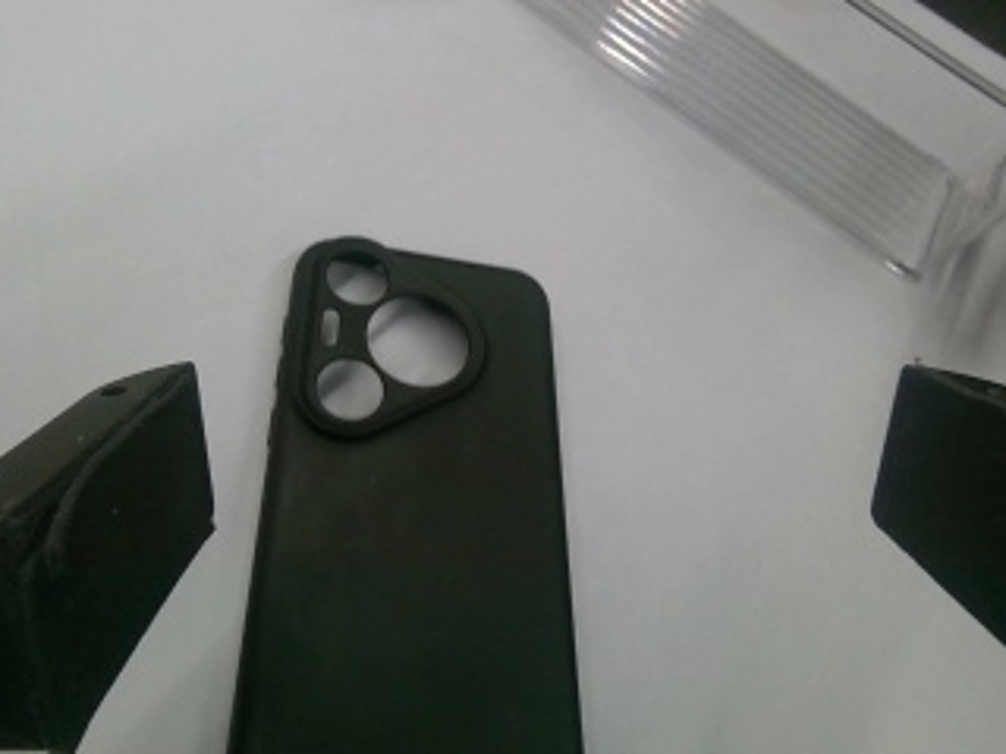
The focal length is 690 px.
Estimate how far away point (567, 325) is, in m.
0.223
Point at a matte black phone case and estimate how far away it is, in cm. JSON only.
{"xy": [410, 642], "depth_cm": 15.5}
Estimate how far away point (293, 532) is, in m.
0.159
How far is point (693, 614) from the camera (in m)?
0.188
